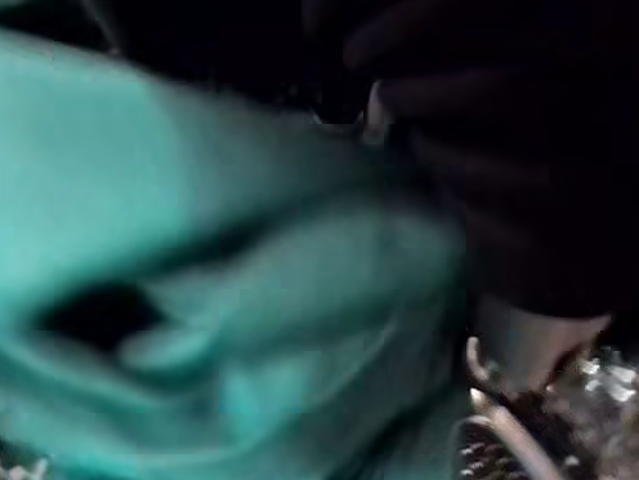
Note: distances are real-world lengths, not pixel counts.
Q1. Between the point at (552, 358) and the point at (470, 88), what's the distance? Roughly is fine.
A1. Approx. 0.06 m

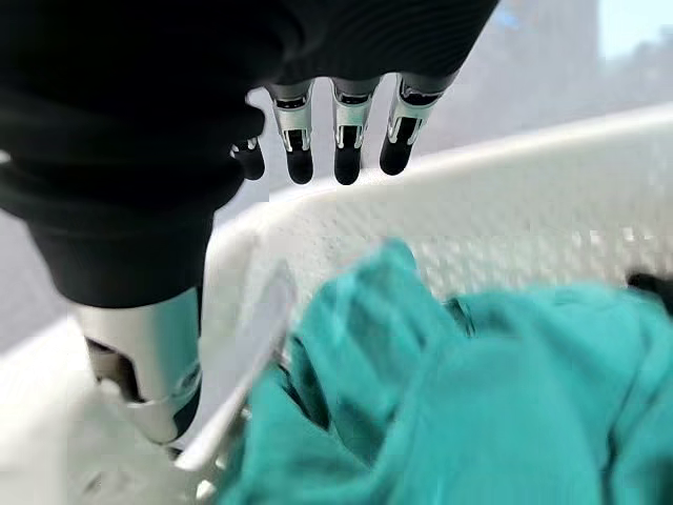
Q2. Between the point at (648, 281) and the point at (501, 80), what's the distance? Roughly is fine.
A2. Approx. 0.28 m

